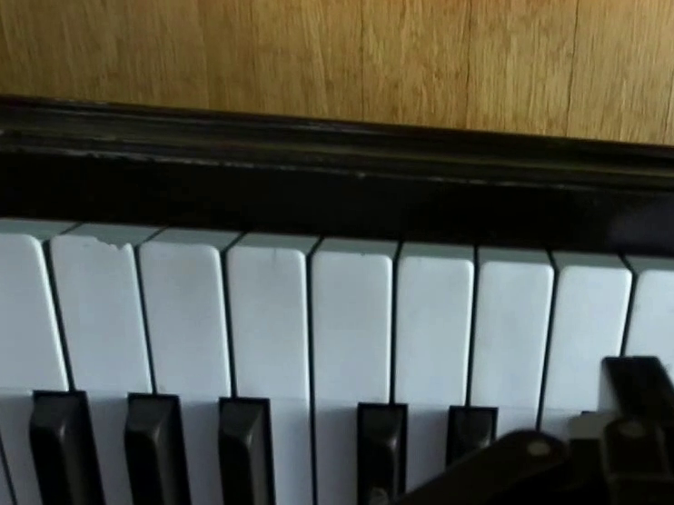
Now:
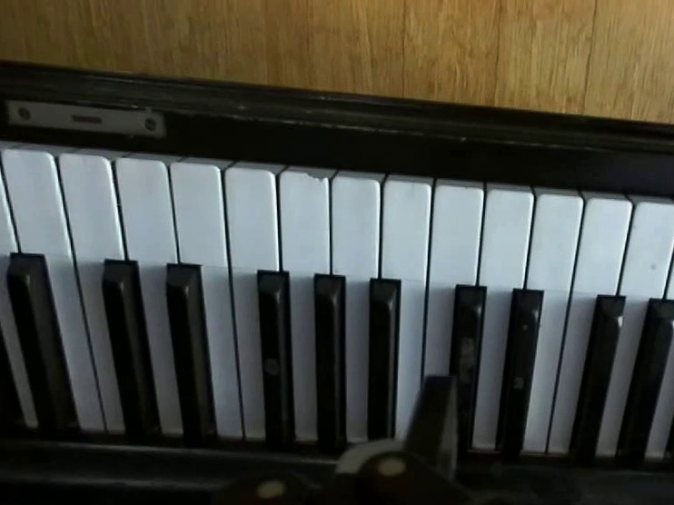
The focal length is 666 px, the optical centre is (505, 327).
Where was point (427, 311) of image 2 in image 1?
[315, 444]
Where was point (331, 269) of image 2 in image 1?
[153, 385]
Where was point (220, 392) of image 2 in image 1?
out of view
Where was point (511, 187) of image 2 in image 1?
[440, 250]
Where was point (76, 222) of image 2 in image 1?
out of view
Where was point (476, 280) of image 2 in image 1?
[389, 395]
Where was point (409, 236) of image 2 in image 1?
[276, 330]
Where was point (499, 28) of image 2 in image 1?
[469, 45]
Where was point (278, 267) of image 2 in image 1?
[66, 385]
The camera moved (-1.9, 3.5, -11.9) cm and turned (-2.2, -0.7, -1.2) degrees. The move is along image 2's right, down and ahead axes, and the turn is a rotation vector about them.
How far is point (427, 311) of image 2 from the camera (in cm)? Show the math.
Match in image 1: (315, 444)
Lens distortion: small
Without the rotation = (315, 444) rotated by (2.2, 0.7, 1.2) degrees = (323, 414)
Parallax in x = 323 - 427 = -104 px
Pixels from centre = 323 - 505 = -182 px
Depth = (focal length * move right - pixels from centre * move ahead) / parallax = (666 * (-1.9) - (-182) * (-11.9)) / (-104) = (-1265.4 - 2165.8) / (-104) = -3431.2 / (-104) = 33.0 cm
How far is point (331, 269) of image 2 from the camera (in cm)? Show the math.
Match in image 1: (153, 385)
Lens distortion: small
Without the rotation = (153, 385) rotated by (2.2, 0.7, 1.2) degrees = (163, 352)
Parallax in x = 163 - 331 = -168 px
Pixels from centre = 163 - 505 = -342 px
Depth = (focal length * move right - pixels from centre * move ahead) / parallax = (666 * (-1.9) - (-342) * (-11.9)) / (-168) = (-1265.4 - 4069.8) / (-168) = -5335.2 / (-168) = 31.8 cm
